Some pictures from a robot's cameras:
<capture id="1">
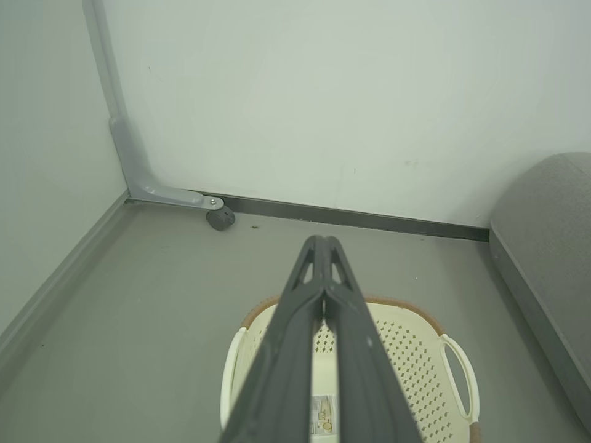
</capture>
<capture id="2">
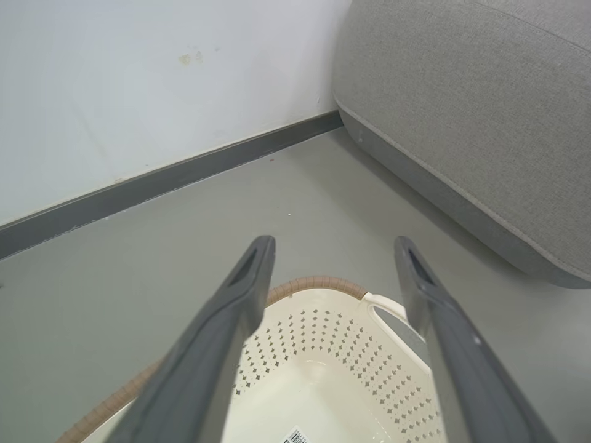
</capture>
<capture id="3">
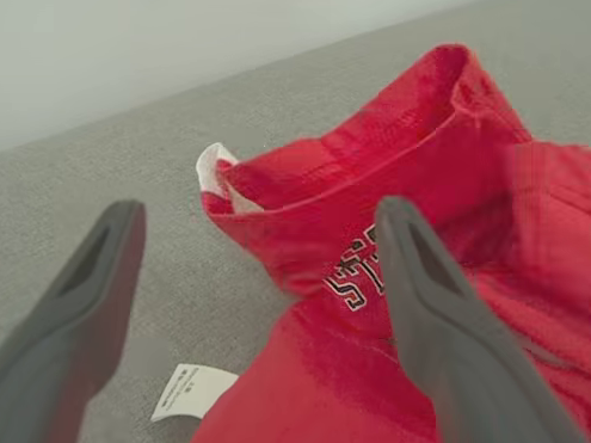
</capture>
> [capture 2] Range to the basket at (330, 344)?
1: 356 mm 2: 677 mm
1
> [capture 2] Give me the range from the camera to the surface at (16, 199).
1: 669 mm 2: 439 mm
2
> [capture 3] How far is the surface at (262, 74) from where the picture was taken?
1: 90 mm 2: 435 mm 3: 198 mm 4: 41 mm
2
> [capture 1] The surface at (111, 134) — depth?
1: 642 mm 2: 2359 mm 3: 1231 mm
1
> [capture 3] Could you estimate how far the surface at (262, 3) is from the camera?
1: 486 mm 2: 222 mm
1
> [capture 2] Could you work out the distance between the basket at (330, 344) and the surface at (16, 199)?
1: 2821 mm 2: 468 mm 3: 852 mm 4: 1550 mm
2
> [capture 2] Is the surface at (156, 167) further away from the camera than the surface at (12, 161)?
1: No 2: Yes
2
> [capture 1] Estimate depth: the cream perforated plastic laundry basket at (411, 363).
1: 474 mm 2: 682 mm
1
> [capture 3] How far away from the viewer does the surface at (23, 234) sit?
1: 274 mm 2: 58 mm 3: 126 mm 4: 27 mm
1
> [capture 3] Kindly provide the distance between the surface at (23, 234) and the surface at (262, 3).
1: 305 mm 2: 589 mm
1
